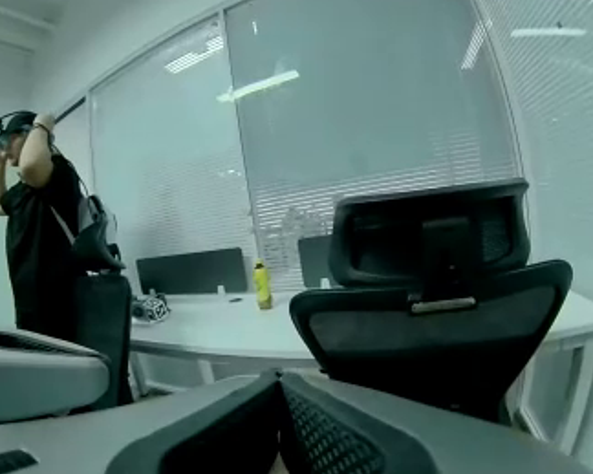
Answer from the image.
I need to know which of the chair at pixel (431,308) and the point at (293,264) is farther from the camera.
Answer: point at (293,264)
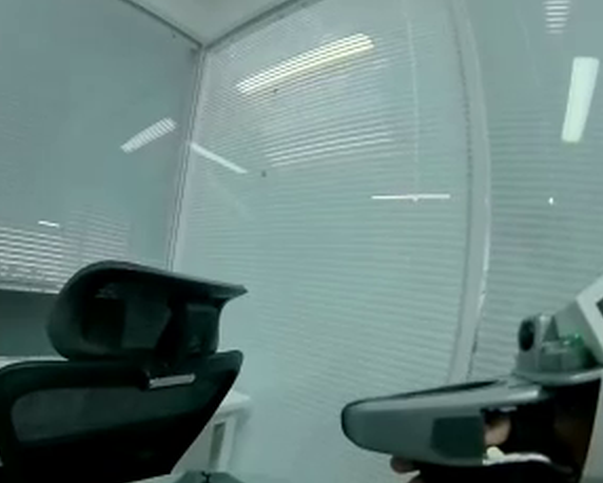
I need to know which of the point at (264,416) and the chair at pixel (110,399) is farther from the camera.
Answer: point at (264,416)
